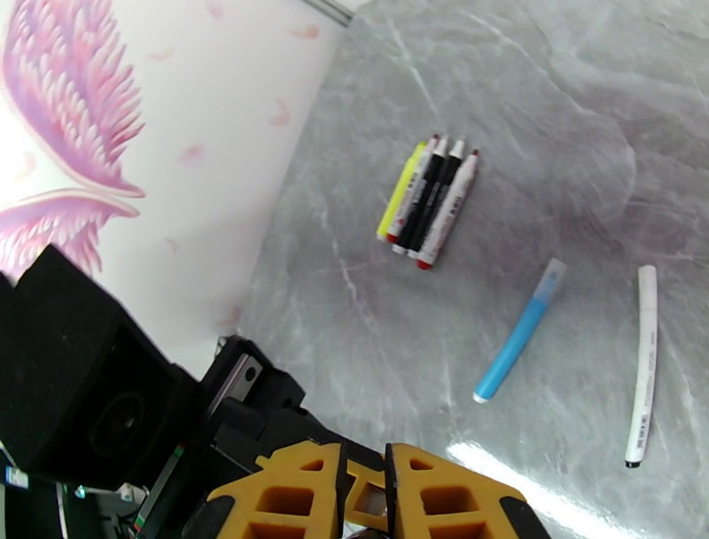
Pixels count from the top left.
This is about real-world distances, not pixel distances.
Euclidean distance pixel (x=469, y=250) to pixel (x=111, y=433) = 33cm
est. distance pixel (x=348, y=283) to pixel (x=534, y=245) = 24cm
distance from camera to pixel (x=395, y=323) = 39cm
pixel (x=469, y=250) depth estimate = 34cm
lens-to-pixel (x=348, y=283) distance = 46cm
